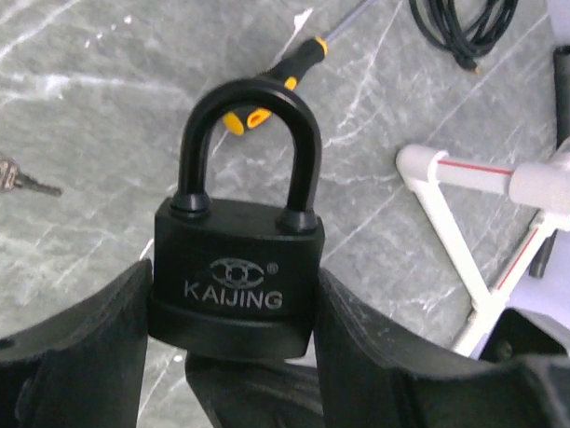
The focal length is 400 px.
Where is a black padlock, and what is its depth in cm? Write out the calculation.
Location: (238, 249)
Edge pixels: (229, 358), (251, 79)
Span in pixels = √((251 − 229)² + (358 − 79)²) = 280 px
Physical span ≈ 8.4 cm
Distance from the camera = focal length × physical span ÷ span in pixels = 400 × 8.4 ÷ 280 = 12.0 cm
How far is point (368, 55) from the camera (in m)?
0.361
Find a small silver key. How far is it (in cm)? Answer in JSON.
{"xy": [6, 179], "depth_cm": 23.7}
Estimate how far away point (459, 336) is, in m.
0.630
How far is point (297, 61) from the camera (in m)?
0.301
